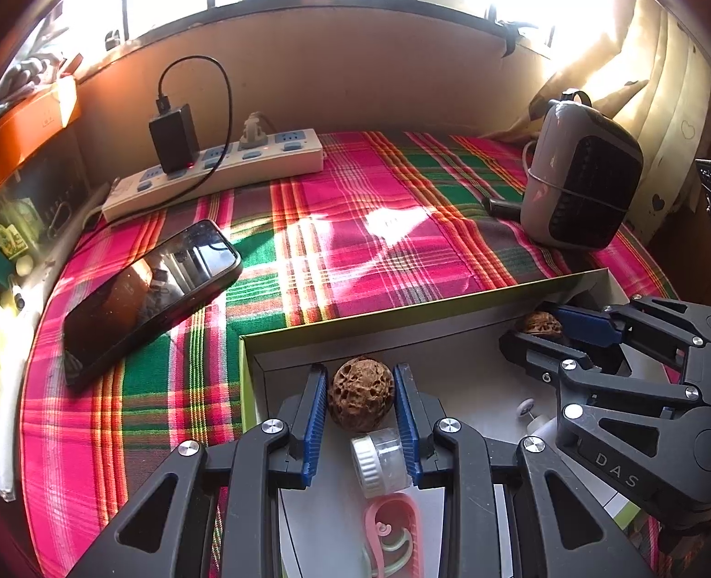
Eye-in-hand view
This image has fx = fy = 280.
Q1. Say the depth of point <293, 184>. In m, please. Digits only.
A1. 0.248

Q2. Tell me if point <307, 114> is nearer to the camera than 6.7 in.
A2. No

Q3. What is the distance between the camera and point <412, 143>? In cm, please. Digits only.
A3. 33.7

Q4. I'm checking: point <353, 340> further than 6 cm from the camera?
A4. Yes

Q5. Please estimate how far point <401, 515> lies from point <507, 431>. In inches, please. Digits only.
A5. 2.8

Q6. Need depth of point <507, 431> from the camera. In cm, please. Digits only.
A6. 11.5

